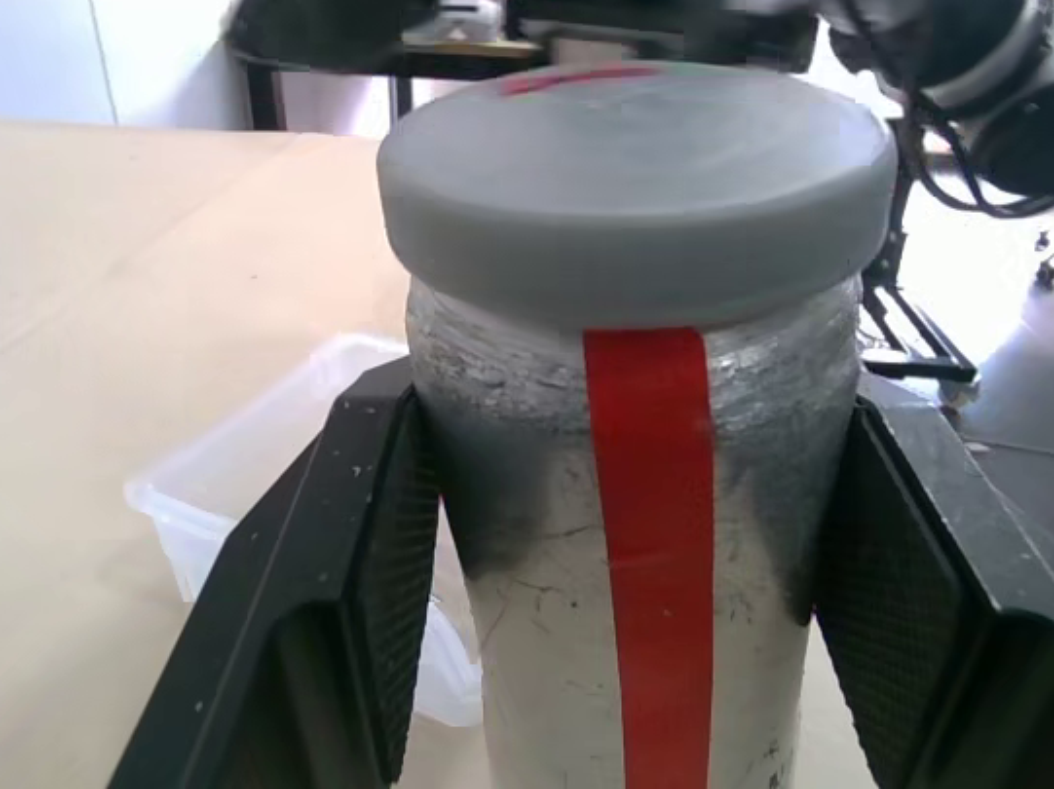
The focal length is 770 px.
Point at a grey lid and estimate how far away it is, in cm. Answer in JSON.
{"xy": [651, 193], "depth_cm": 6.1}
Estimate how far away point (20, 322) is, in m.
0.379
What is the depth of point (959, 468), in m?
0.067
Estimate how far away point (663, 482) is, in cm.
6.5
